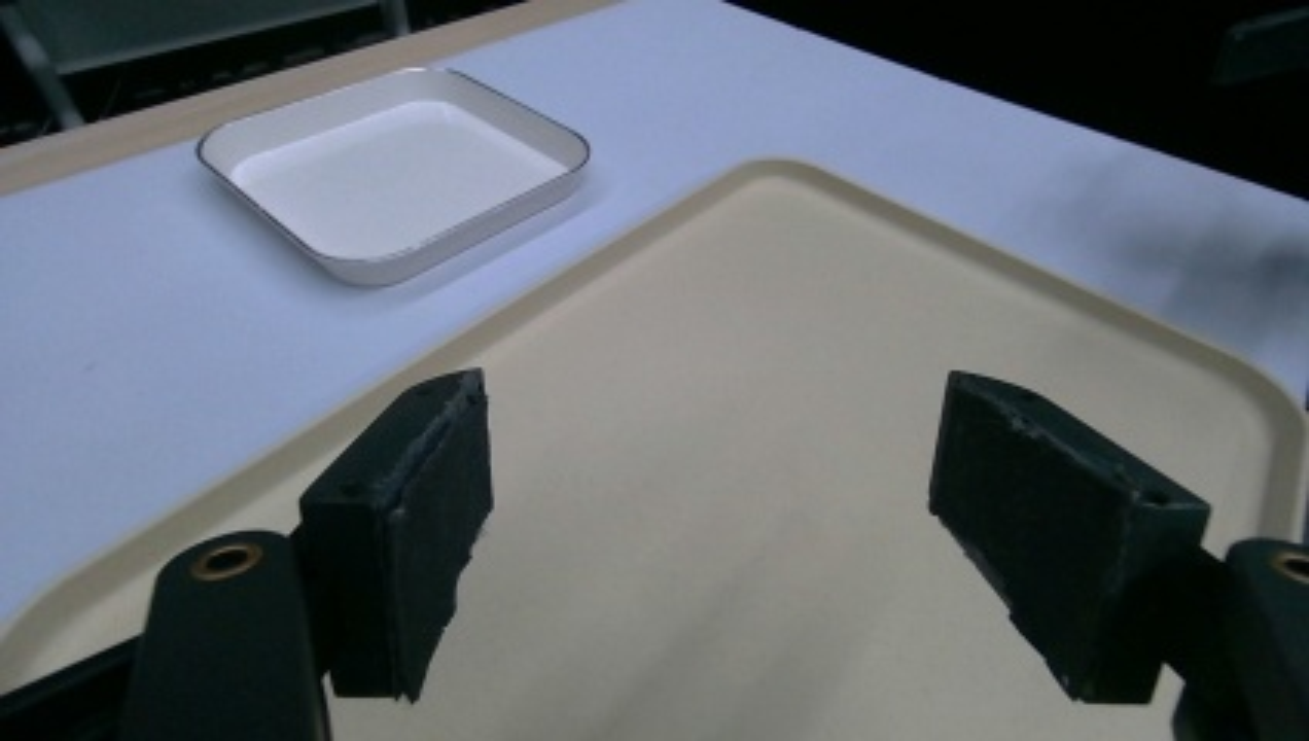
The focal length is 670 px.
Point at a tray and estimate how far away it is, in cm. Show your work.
Location: (393, 168)
Edges: (269, 215), (561, 126)
Apparent span = √((561 - 269)² + (215 - 126)²) = 305 px
True span ≈ 15.5 cm
Distance = focal length · true span / apparent span = 670 · 15.5 / 305 = 34.0 cm
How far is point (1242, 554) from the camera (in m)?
0.064
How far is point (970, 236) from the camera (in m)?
0.329
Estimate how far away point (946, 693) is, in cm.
19.0
